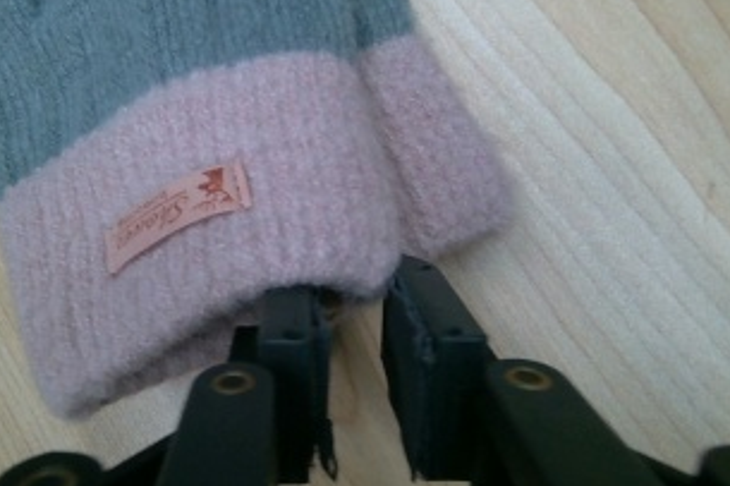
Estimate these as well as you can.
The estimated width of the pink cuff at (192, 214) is 7.3 centimeters.
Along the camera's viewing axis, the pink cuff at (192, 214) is 8.6 centimeters out.
